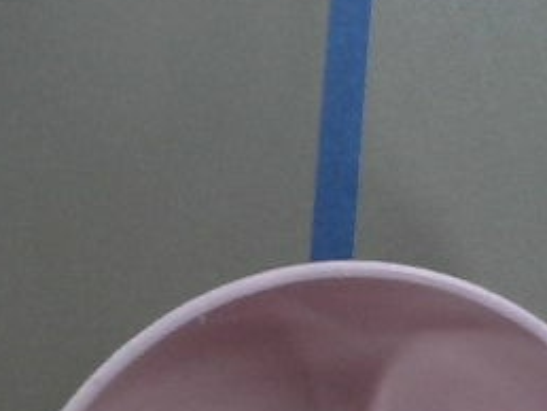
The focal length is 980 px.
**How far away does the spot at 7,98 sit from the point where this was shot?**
approx. 22.1 centimetres

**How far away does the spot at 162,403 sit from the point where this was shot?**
approx. 20.0 centimetres

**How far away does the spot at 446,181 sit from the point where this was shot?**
approx. 23.0 centimetres

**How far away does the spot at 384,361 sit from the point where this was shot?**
approx. 21.1 centimetres

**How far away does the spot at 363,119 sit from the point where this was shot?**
approx. 22.9 centimetres

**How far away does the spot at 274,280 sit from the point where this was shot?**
approx. 18.7 centimetres

